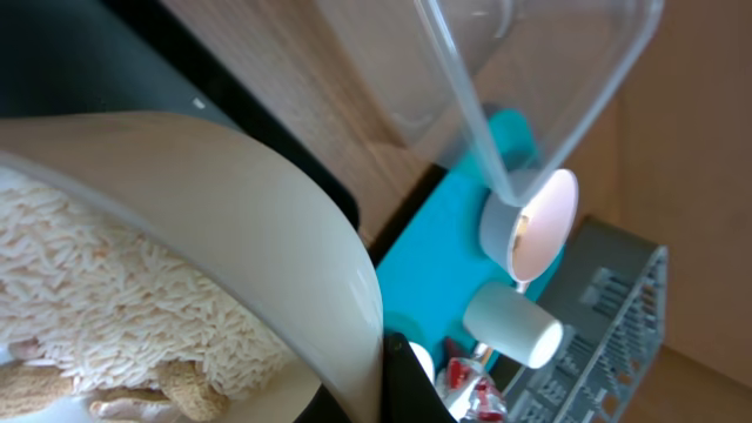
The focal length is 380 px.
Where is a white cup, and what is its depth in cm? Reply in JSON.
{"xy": [505, 321], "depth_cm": 40.2}
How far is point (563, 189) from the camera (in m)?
0.389
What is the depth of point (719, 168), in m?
0.489
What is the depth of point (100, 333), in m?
0.100
